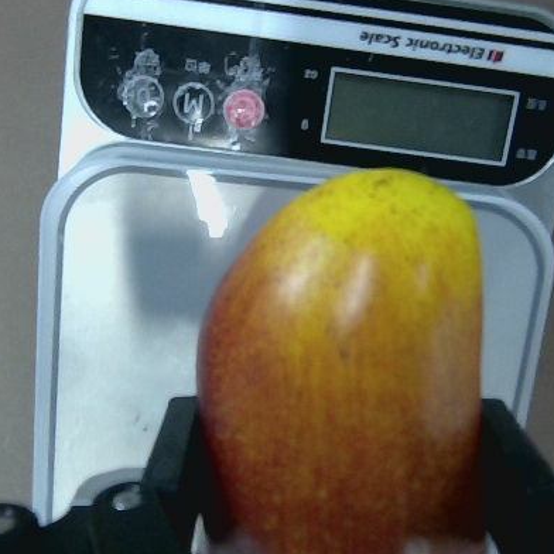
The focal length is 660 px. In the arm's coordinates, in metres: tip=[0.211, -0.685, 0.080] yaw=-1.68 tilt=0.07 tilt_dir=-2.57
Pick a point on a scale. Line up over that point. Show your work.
Scale: at (231, 85)
Where the gripper would land: (326, 377)
Gap right in the picture ~ -0.023 m
Gap up in the picture ~ 0.067 m
Picture right, in the arm's axes = (cos(yaw), sin(yaw)) = (cos(-1.68), sin(-1.68)) = (-0.109, -0.994)
Picture up, in the arm's axes = (-sin(yaw), cos(yaw)) = (0.994, -0.109)
Move = gap right * picture right + gap up * picture up = -0.023 * (-0.109, -0.994) + 0.067 * (0.994, -0.109) = (0.069, 0.016) m
New position = tip + move = (0.211, -0.685) + (0.069, 0.016) = (0.280, -0.669) m
Distance to move = sqrt(0.069**2 + 0.016**2) = 0.071 m
Lined up already (within 0.02 m)? 0.071 >= 0.02, so no
